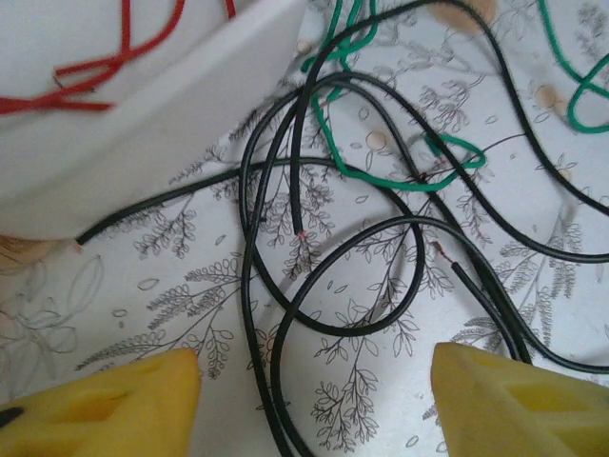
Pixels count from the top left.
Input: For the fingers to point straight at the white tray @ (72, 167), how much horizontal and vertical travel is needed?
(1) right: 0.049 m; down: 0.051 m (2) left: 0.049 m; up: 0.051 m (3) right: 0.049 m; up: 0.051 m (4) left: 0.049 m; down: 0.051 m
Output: 2
